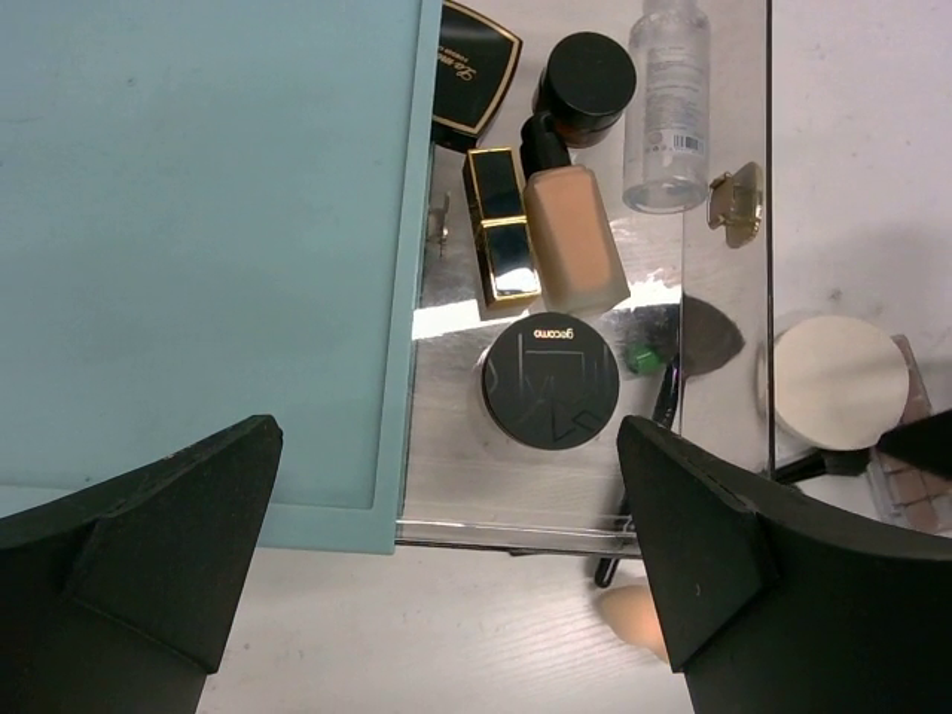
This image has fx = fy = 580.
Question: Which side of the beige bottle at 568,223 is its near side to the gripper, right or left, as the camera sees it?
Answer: left

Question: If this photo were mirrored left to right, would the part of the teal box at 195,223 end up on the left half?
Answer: no

